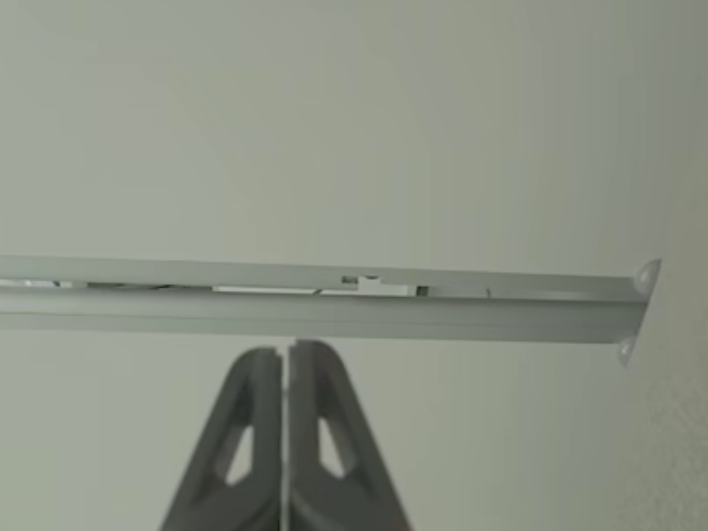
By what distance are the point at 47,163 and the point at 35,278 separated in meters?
0.122

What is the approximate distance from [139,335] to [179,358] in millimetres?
44

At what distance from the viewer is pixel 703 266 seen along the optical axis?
370mm

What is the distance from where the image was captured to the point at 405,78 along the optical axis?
669mm

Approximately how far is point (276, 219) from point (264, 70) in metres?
0.133

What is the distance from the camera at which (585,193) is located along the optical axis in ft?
2.388

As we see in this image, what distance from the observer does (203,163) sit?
2.311ft

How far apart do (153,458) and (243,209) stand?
312 mm

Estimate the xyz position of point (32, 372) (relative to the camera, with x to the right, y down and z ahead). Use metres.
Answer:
(-0.316, 0.104, 0.810)

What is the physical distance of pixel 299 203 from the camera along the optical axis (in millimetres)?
727

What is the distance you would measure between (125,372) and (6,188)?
211mm

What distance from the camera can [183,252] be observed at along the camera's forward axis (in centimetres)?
75.1

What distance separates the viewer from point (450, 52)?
2.157 ft

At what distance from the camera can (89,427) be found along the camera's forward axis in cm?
85.2

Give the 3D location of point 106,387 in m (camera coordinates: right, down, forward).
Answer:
(-0.246, 0.120, 0.824)

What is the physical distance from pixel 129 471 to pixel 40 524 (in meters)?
0.144

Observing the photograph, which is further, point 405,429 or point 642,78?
point 405,429

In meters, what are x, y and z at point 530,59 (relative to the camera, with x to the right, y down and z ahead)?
(0.130, -0.155, 0.662)

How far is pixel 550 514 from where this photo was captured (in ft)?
3.075

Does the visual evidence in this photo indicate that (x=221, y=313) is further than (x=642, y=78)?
Yes
